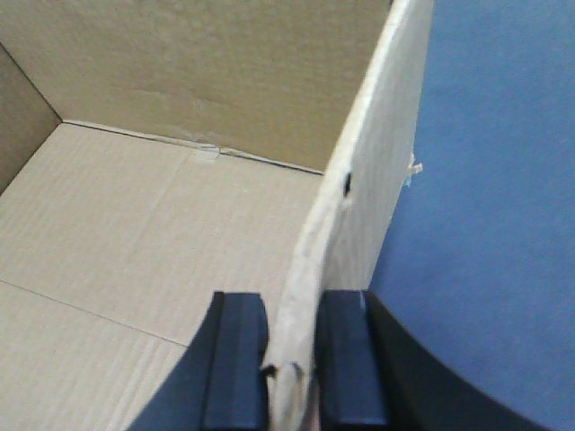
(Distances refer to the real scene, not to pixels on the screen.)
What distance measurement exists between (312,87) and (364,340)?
7.98 inches

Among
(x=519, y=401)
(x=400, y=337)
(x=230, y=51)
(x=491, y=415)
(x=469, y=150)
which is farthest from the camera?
(x=469, y=150)

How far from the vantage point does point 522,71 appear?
0.574 meters

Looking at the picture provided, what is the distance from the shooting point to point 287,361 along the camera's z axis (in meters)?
0.087

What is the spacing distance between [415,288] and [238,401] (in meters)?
0.384

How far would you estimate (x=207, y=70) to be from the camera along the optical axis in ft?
0.948

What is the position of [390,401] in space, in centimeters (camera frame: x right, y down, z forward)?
(1.7, 3.3, 7.4)

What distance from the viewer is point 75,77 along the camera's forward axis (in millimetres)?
341

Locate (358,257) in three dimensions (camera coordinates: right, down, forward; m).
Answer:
(0.027, 0.021, 0.168)

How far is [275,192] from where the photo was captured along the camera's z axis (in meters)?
0.336

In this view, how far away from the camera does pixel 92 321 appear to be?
298mm

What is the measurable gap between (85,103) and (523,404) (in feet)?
1.447

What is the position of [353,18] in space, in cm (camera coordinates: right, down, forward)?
(3.2, -8.6, 21.1)

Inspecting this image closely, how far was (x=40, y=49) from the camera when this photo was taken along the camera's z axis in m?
0.328

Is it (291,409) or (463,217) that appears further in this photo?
(463,217)

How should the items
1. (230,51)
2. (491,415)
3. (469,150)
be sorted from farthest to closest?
(469,150), (230,51), (491,415)

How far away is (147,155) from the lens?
0.366 m

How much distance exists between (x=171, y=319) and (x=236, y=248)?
0.064m

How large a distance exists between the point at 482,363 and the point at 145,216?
320 millimetres

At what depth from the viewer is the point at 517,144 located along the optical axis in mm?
520

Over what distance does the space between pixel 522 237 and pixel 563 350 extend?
4.51 inches

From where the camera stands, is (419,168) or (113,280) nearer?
(113,280)
